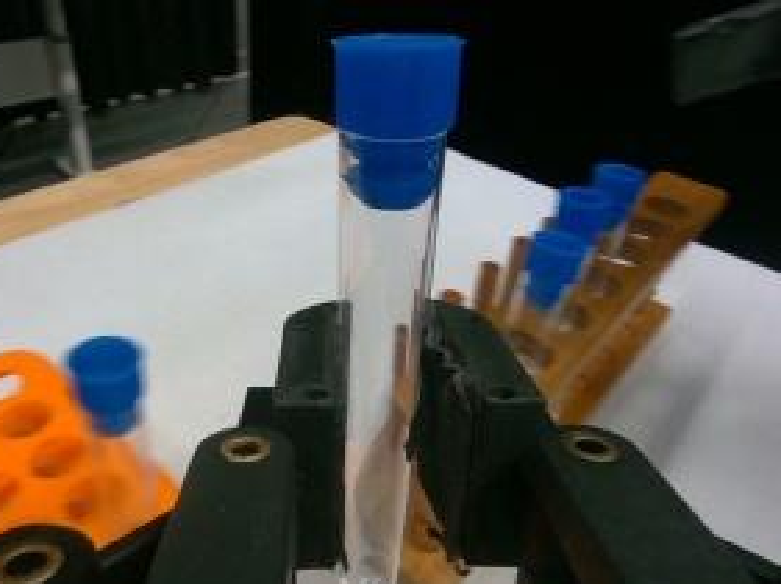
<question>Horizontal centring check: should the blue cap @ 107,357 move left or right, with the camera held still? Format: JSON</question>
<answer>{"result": "right"}</answer>
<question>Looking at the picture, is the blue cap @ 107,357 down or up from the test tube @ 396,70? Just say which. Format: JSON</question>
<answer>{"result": "down"}</answer>
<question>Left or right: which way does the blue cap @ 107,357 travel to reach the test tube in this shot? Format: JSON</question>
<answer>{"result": "right"}</answer>
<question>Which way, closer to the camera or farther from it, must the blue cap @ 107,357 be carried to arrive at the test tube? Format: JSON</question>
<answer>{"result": "closer"}</answer>
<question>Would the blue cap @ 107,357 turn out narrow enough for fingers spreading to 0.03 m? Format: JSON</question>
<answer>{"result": true}</answer>
